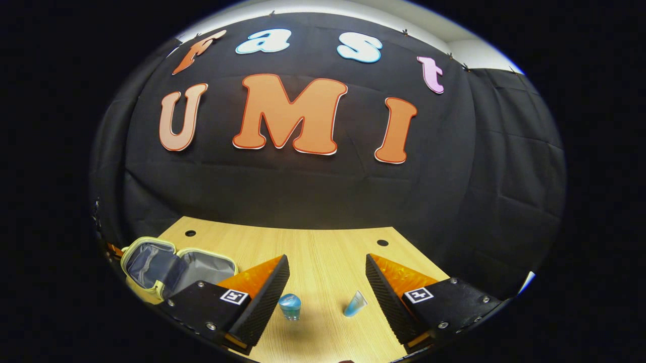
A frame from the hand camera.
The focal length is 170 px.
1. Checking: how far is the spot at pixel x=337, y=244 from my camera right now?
23.8 inches.
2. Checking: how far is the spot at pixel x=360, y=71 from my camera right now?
17.8 inches.
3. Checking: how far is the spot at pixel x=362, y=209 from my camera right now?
26.8 inches.
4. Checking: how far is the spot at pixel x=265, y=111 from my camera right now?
17.8 inches.
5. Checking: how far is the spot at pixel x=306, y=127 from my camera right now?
19.7 inches.
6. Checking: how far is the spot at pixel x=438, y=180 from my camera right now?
27.5 inches.
